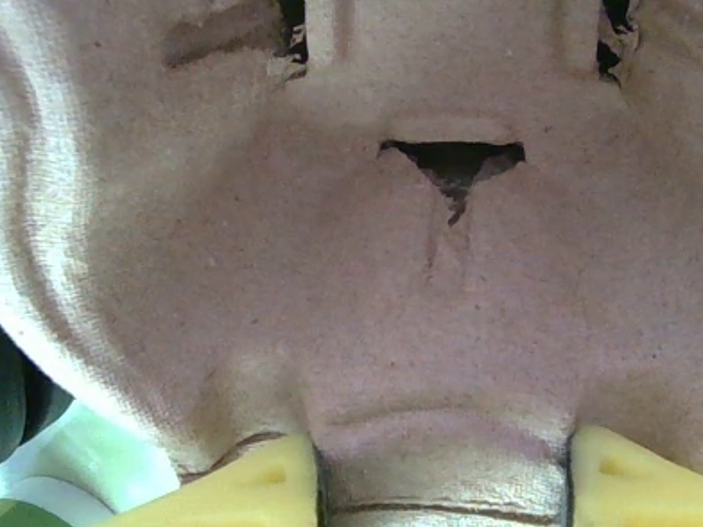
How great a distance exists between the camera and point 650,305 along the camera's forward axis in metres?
0.089

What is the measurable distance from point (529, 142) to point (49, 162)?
0.229 feet

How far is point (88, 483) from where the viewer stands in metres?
0.271

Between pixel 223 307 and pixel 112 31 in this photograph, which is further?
pixel 223 307

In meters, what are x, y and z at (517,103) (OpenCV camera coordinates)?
(0.027, -0.026, 0.111)

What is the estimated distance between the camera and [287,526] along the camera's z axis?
0.237 ft

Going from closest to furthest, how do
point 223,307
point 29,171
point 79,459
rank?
point 29,171
point 223,307
point 79,459

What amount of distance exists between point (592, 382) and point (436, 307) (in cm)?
2.3

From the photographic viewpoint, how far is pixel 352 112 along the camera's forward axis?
0.370 feet

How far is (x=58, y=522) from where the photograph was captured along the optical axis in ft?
0.864

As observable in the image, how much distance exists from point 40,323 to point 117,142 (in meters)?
0.022

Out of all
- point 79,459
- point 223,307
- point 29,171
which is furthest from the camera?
point 79,459

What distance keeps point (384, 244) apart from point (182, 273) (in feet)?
0.095

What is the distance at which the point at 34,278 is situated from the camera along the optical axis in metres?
0.081

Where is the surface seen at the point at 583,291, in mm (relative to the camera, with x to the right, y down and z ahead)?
(32, 4, 94)

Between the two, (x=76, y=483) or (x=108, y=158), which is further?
(x=76, y=483)

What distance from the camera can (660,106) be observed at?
0.303 ft

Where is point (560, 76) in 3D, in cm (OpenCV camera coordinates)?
(3.4, -3.0, 10.7)

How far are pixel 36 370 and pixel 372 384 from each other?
0.294 feet

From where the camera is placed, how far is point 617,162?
101 mm

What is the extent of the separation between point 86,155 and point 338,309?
3.9 centimetres

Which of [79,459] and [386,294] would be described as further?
[79,459]

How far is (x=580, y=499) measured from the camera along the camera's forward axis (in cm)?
7.2
